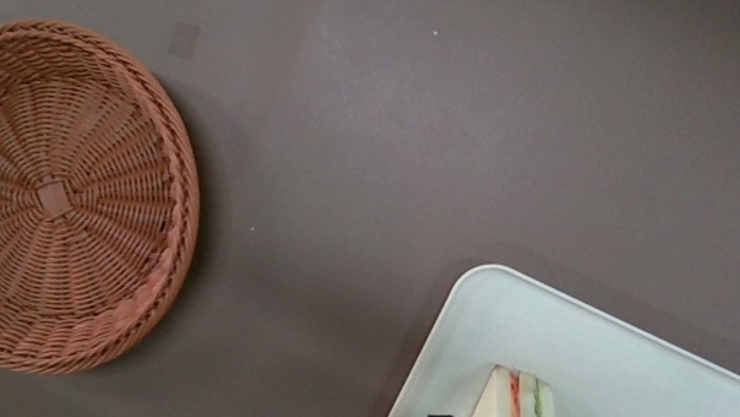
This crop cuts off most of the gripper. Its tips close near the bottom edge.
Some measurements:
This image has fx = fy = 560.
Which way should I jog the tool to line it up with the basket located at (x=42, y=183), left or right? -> Left, no doubt.
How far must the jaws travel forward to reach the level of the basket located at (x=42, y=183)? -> Still 356 mm.
